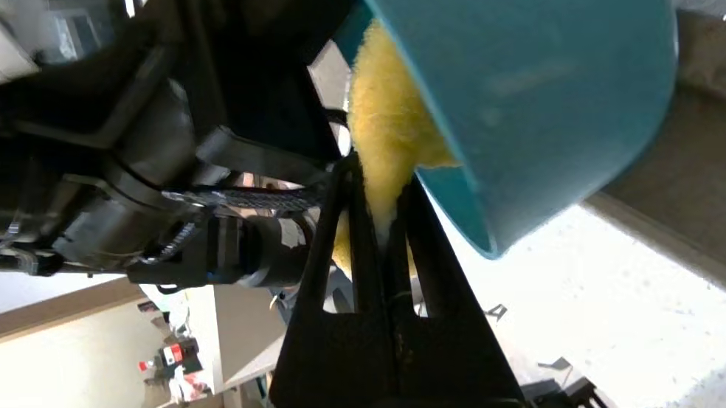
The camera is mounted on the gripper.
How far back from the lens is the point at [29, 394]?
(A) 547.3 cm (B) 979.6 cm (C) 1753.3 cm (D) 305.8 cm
(D)

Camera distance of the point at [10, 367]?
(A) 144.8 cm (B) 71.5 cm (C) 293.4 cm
(C)

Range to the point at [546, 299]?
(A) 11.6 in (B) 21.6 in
(A)

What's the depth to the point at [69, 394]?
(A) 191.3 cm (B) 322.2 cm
(B)

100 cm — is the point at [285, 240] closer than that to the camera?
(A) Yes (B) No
(A)

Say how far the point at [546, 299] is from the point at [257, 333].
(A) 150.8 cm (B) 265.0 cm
(A)

